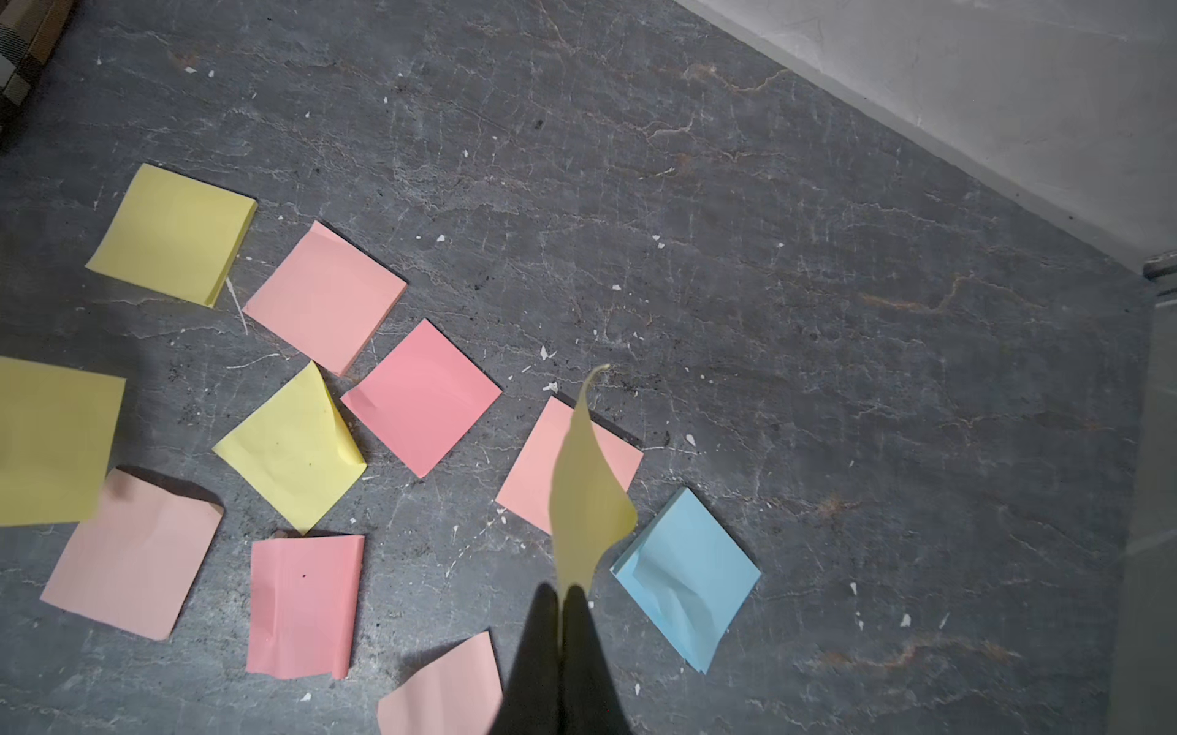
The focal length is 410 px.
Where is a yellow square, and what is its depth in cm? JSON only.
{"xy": [173, 238], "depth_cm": 27.2}
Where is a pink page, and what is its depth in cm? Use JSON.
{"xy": [304, 585], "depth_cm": 25.6}
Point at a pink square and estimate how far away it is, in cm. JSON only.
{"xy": [426, 391], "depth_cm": 28.6}
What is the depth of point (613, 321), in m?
0.32
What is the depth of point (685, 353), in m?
0.32
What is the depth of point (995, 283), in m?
0.38
